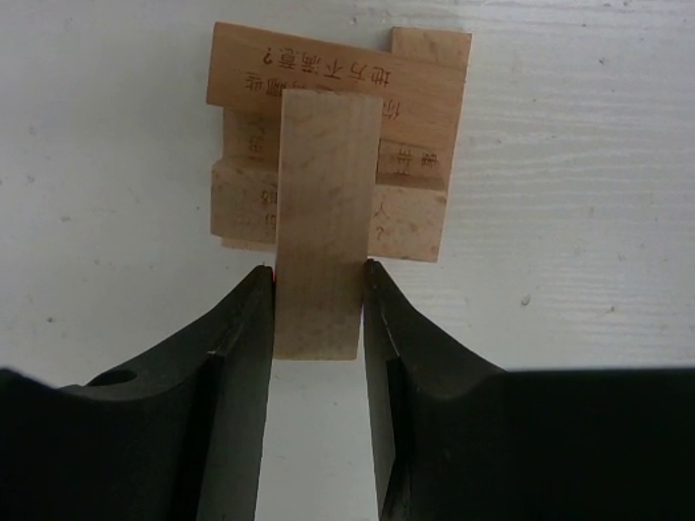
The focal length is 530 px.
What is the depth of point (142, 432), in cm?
4.8
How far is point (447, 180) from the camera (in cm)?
17.3
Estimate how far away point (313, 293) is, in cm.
14.5
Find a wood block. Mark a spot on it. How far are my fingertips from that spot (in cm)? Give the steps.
Where the fingertips would meet: pixel (319, 274), depth ≈ 14.9 cm
Wood block: pixel (330, 129), depth ≈ 13.4 cm
Ahead = object depth - fingertip depth = 13.4 - 14.9 = -1.5 cm
Right of the fingertips ≈ 0.3 cm
Down from the fingertips ≈ -3.9 cm
Distance = √(ahead² + right² + down²) = √((-1.5)² + 0.3² + (-3.9)²) = 4.2 cm
